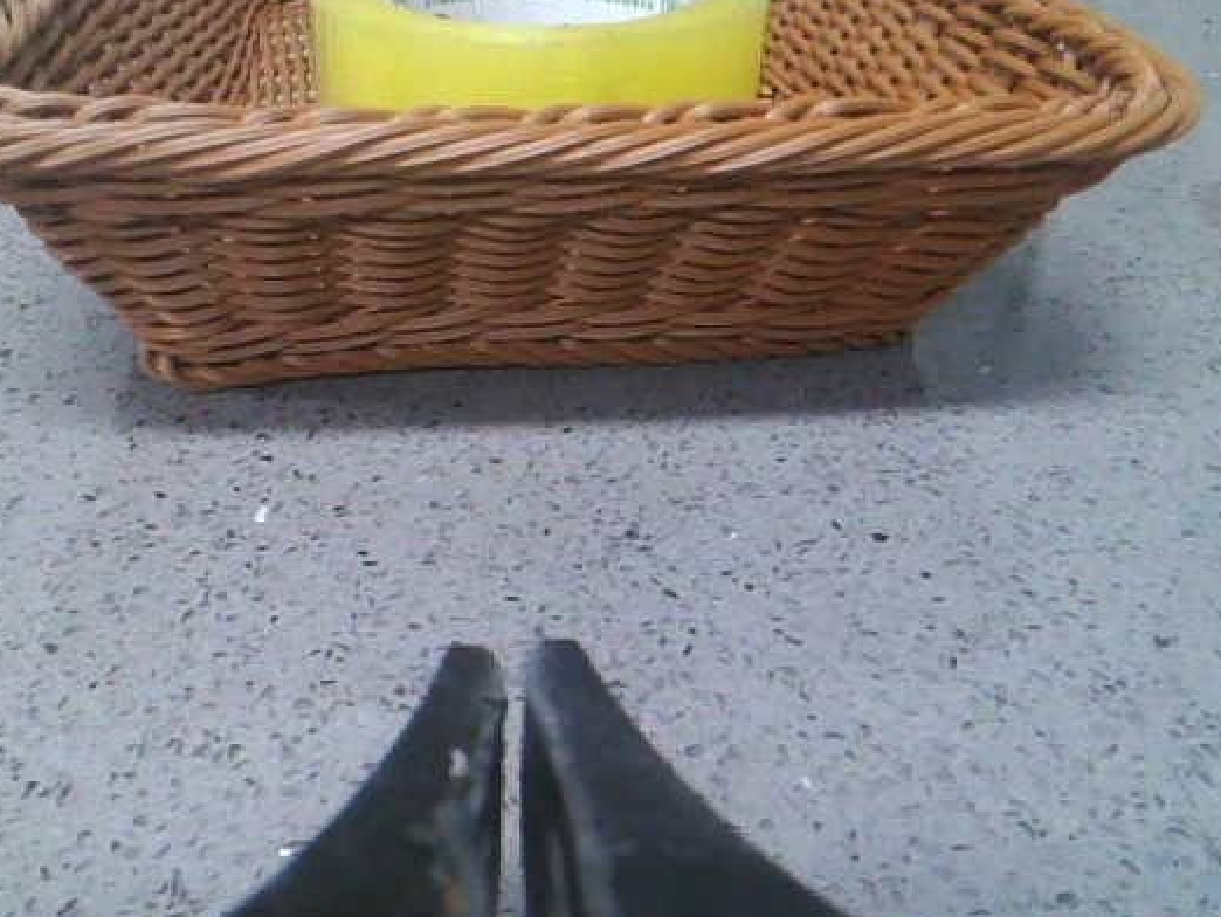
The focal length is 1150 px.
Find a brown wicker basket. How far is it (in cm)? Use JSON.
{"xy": [277, 237], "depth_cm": 21.1}
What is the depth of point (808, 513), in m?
0.217
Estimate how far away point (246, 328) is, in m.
0.235
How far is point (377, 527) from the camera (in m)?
0.212
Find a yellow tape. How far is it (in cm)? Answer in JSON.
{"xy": [396, 19], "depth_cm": 25.0}
